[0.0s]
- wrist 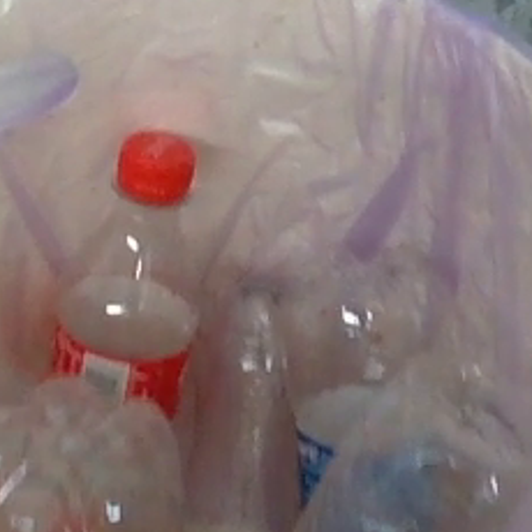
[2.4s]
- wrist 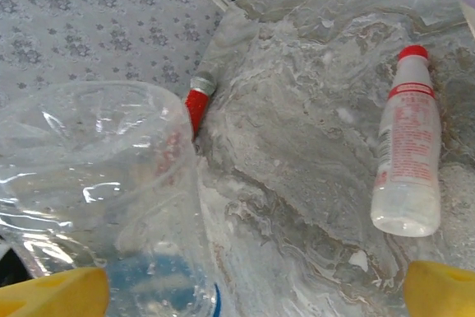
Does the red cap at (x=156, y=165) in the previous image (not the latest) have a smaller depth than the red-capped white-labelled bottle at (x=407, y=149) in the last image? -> No
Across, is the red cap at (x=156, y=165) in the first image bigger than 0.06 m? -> No
